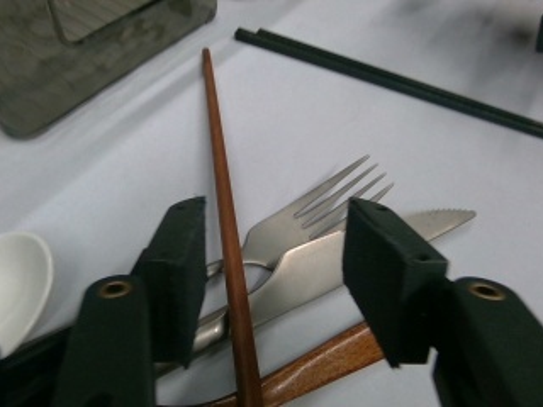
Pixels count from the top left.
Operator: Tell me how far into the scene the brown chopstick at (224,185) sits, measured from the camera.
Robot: 157 mm.
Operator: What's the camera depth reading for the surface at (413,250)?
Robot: It's 73 mm away.
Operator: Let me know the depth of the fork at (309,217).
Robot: Somewhere near 162 mm.
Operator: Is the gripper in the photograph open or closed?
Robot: The gripper is open.
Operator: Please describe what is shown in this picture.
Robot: The picture shows a fork, a knife, chopsticks and other tableware lying on a white surface, with the dark fingers of a gripper in the foreground.
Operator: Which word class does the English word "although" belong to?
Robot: Conjunction
